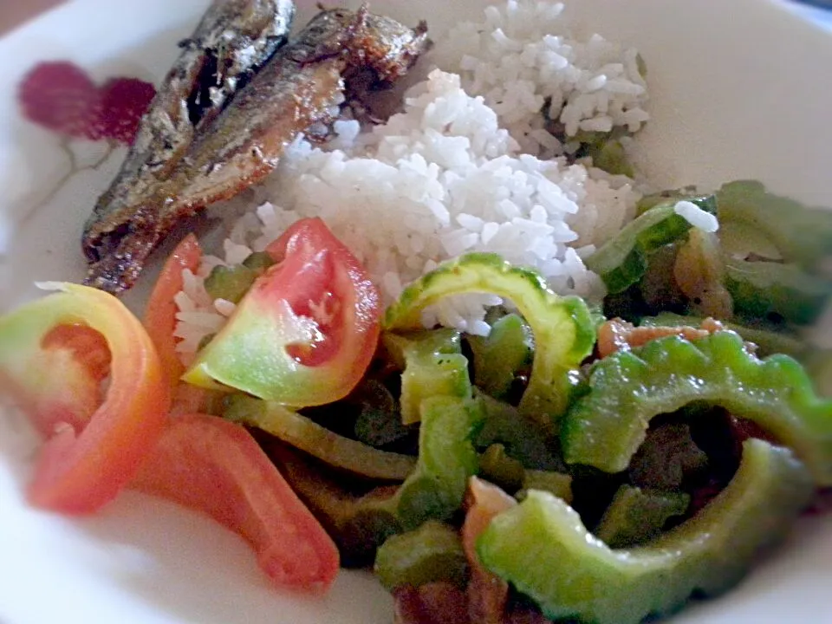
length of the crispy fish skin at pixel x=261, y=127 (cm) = 10.0
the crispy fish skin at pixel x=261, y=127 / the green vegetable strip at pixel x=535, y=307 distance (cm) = 9.8
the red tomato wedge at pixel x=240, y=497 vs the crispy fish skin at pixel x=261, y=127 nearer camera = red tomato wedge
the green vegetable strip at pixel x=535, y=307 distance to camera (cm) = 23.3
